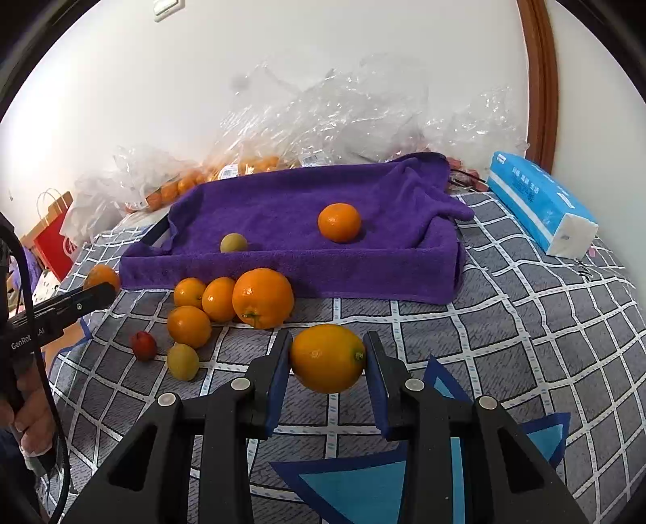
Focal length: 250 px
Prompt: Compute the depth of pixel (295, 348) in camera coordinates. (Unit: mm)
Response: 102mm or so.

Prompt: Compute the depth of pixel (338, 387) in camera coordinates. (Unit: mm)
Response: 98mm or so.

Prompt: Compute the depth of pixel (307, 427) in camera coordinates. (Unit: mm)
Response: 114mm or so.

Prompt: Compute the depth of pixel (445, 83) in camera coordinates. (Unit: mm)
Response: 332mm or so.

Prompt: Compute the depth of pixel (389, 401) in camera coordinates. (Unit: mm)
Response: 71mm or so.

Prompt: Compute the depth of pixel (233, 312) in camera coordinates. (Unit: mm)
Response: 172mm or so.

